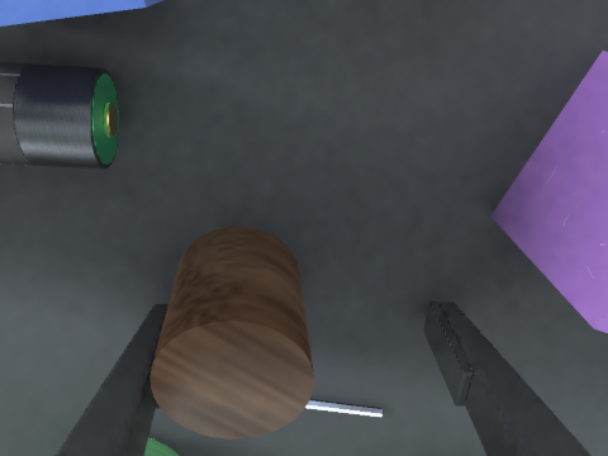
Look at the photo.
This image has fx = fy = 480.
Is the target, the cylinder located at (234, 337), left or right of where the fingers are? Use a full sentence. To grasp the cylinder located at (234, 337), the jaws have to slide left.
